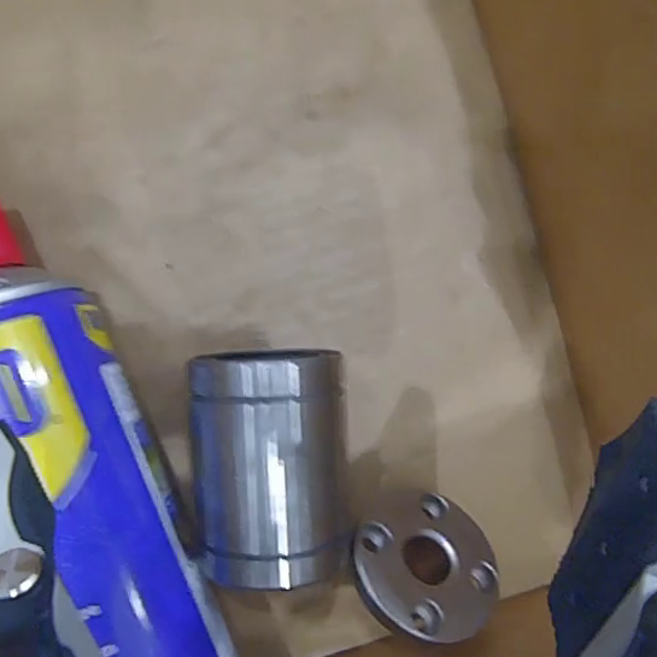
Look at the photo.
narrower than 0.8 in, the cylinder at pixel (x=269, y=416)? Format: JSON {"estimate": false}
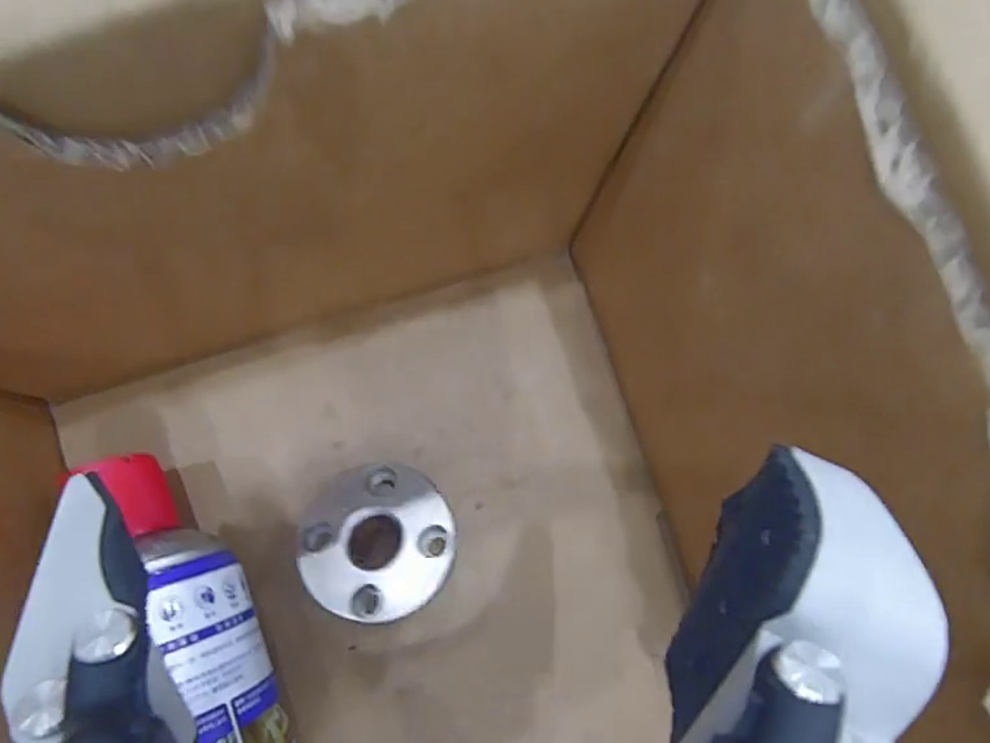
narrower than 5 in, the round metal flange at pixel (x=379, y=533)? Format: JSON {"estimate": true}
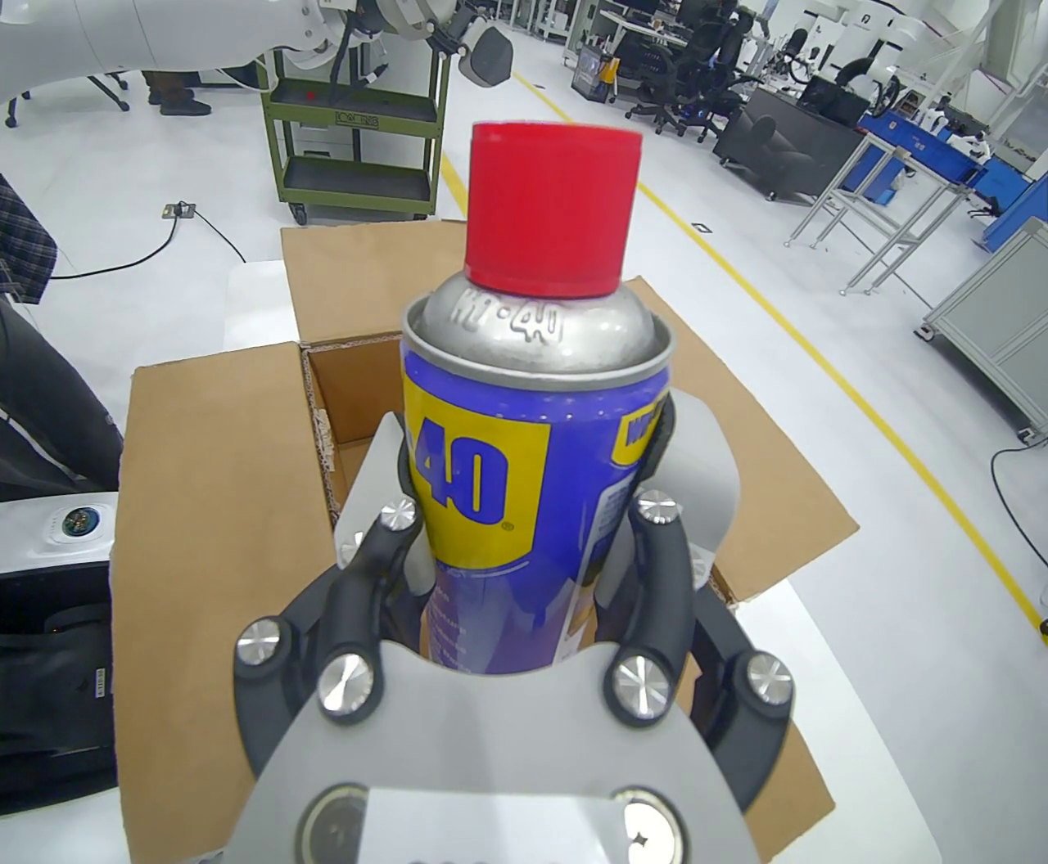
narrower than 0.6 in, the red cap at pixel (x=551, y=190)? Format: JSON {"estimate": false}
